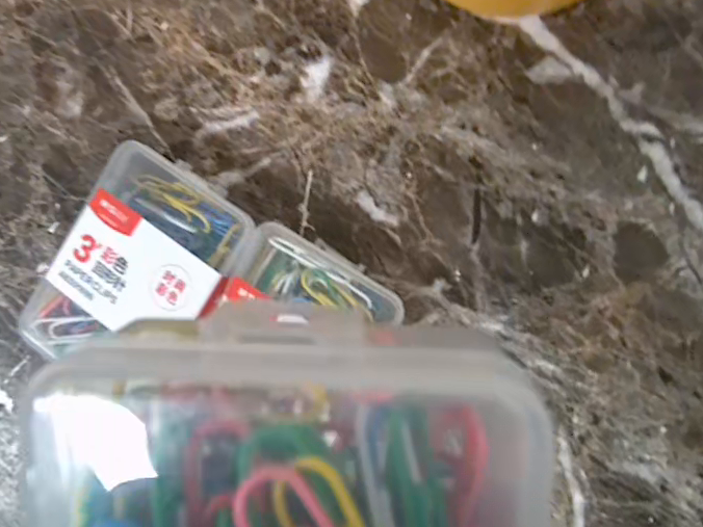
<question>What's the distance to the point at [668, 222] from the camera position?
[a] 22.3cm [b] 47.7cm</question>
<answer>a</answer>
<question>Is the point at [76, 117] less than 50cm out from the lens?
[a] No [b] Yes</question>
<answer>b</answer>
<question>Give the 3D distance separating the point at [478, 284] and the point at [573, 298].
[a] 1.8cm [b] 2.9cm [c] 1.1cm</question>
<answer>b</answer>
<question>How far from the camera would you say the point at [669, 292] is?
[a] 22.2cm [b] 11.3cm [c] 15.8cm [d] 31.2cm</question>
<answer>a</answer>
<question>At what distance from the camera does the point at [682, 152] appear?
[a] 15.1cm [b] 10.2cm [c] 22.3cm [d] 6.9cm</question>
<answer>c</answer>
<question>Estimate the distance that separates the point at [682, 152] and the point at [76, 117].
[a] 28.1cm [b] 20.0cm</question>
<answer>b</answer>
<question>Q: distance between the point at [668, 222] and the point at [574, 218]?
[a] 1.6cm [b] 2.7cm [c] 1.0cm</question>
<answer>b</answer>
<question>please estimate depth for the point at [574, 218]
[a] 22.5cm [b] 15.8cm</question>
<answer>a</answer>
